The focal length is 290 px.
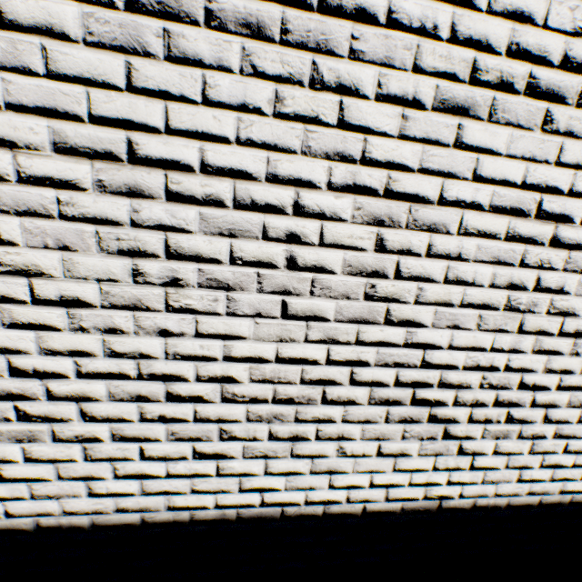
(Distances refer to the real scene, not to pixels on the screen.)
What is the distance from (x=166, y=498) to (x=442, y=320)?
1.74 metres

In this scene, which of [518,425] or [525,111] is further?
[518,425]

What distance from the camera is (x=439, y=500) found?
6.11ft

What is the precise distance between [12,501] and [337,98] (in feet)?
7.87

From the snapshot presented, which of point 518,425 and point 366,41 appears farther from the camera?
point 518,425

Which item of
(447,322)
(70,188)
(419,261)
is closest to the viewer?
(70,188)

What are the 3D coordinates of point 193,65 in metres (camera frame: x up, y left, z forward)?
(0.80, 0.35, 1.03)

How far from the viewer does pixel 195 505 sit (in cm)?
161

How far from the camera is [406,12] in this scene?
1067 mm

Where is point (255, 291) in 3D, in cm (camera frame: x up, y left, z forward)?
(0, 16, 130)

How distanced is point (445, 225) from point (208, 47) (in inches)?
46.3

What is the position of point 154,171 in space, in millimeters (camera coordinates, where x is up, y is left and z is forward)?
(455, 521, 1108)

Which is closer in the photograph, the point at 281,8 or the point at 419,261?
the point at 281,8

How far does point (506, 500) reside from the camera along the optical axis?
195 cm

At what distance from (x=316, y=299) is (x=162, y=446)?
3.55 feet

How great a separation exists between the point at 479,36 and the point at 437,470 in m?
2.19

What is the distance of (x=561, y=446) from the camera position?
1864mm

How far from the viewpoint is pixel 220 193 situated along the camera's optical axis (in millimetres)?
1162

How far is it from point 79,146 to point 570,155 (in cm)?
204

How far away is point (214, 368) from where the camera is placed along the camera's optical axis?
1.38 m

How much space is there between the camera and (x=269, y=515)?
1.70 m

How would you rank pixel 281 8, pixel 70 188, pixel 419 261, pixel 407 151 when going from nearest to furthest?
pixel 281 8 < pixel 70 188 < pixel 407 151 < pixel 419 261

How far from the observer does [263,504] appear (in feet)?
5.49
